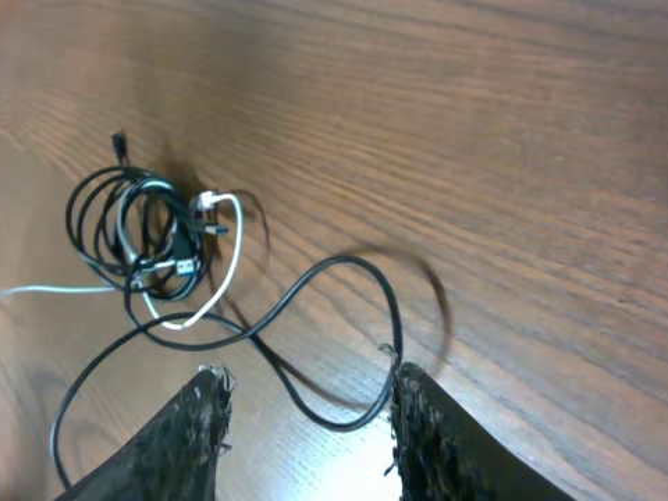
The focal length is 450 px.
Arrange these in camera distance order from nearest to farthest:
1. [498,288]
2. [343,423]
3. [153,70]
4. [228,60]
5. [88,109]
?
1. [498,288]
2. [343,423]
3. [228,60]
4. [153,70]
5. [88,109]

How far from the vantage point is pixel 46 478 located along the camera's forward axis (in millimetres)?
431

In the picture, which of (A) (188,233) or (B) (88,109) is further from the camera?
(B) (88,109)

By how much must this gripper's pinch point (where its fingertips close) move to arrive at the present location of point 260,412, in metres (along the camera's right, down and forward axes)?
(-0.042, 0.076, 0.211)

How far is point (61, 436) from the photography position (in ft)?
1.396

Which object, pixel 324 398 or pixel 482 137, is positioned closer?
pixel 482 137

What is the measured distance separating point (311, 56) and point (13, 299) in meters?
0.465

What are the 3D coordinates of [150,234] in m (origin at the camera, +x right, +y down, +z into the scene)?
(-0.164, -0.014, 0.390)

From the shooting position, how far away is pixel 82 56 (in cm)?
50.3

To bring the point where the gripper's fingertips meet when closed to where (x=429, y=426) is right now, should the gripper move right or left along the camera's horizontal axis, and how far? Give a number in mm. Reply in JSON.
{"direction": "right", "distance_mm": 24}

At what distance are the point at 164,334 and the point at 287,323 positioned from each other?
5.01 inches

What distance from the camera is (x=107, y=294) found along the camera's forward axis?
0.415 meters

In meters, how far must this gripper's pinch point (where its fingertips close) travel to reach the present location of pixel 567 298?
0.175

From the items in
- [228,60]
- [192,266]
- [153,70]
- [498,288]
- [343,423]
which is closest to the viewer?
[498,288]

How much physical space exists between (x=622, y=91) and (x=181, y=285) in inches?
12.05

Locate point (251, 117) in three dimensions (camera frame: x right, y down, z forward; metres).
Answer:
(-0.065, -0.103, 0.346)

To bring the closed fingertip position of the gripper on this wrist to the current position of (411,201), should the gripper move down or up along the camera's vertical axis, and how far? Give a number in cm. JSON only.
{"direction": "up", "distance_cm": 6.3}

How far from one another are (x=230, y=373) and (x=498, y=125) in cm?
23.6

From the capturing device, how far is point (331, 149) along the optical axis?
304 mm

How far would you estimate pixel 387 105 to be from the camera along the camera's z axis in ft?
0.939

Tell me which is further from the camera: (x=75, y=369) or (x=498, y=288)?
(x=75, y=369)

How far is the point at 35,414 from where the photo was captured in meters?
0.456

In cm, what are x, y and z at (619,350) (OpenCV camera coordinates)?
(12.6, 4.4, 21.0)

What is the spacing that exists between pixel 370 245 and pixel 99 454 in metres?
0.320

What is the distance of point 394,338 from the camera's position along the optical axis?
262 mm

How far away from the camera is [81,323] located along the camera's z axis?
1.415ft

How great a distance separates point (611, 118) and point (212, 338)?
282 mm
